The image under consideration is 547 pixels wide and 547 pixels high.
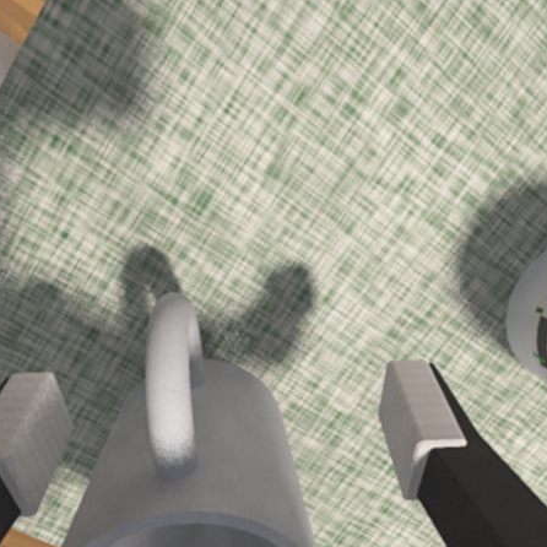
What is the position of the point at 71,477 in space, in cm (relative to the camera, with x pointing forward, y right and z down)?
(16.7, -7.9, 8.0)

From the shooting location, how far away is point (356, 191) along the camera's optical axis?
0.513ft

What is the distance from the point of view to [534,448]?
19.0 centimetres

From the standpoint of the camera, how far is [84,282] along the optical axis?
152mm

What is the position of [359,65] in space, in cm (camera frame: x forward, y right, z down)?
(14.8, 2.9, -6.9)

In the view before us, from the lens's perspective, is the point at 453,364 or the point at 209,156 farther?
the point at 453,364

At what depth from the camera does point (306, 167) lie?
15.3 cm

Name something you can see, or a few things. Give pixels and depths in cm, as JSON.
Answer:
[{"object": "mug", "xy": [188, 488], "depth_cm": 9.4}]

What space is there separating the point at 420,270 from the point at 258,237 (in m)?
0.064

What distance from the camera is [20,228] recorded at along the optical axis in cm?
14.6

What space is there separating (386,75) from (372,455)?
148mm

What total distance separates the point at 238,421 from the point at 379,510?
10.5 cm

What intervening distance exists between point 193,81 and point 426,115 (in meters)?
0.080

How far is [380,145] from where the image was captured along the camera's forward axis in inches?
6.06

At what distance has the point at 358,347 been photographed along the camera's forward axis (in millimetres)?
170

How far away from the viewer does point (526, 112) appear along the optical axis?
0.158m
